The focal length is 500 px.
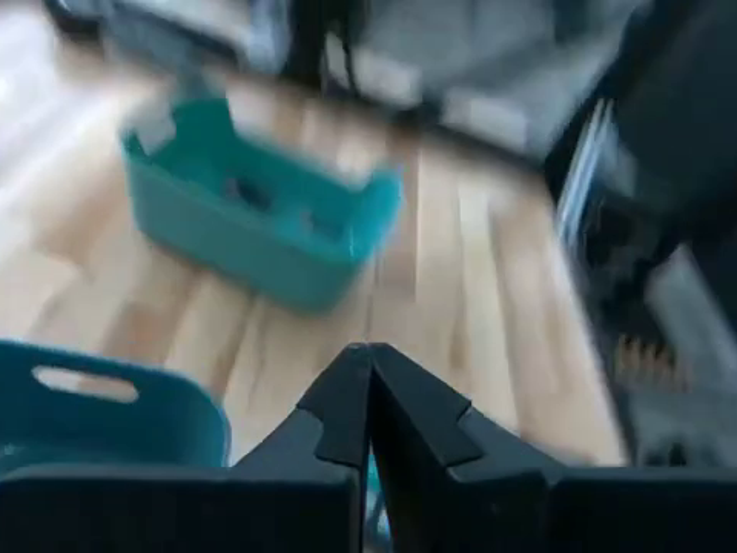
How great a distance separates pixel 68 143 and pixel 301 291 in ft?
0.852

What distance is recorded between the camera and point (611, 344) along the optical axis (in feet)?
1.640

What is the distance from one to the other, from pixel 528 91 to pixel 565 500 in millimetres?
721

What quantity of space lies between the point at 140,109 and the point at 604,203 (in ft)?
1.988

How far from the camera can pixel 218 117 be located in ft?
1.421

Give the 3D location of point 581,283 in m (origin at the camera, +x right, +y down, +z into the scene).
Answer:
(0.230, 0.008, 0.560)

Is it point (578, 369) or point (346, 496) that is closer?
point (346, 496)

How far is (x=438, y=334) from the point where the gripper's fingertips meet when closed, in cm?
32.5

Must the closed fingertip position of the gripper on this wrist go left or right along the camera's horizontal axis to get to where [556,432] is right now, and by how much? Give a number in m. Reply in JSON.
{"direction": "right", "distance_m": 0.146}

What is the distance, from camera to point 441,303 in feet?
1.496

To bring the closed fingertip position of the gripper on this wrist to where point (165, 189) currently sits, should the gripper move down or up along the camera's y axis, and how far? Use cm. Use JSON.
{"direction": "up", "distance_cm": 7.9}

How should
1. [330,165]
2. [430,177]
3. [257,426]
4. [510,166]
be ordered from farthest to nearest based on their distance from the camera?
[510,166]
[430,177]
[330,165]
[257,426]

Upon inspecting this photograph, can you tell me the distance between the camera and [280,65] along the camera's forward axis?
0.625m

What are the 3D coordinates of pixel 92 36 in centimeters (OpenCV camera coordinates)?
(-31.6, -27.6, 54.4)

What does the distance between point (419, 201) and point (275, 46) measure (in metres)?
0.286

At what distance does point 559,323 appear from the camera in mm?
498

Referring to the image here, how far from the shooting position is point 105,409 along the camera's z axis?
0.800 feet

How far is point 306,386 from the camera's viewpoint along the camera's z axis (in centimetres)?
34.8

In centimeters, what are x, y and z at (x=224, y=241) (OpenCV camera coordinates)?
(-10.3, -2.5, 35.1)

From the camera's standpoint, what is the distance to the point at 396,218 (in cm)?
52.0

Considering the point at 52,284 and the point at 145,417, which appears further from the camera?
the point at 52,284

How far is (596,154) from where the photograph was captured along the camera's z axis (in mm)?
625

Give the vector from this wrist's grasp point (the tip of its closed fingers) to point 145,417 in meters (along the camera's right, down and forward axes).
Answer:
(-0.116, 0.052, 0.136)

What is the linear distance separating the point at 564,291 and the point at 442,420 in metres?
0.507

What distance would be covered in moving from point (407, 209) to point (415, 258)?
0.075 m

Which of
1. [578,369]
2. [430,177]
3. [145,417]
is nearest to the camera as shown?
[145,417]

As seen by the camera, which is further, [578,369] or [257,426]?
[578,369]
